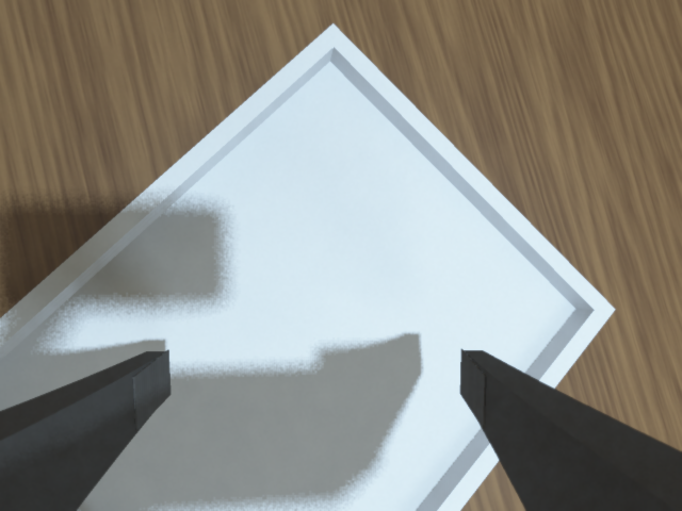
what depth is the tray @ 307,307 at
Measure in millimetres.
187 mm
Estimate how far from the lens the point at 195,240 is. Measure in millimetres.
182 mm
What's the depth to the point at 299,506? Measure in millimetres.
178 mm
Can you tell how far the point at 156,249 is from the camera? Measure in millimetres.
179 mm
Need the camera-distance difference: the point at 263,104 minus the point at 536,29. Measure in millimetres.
-43 mm
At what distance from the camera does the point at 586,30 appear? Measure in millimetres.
229 mm
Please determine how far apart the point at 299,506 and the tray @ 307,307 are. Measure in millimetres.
82 mm
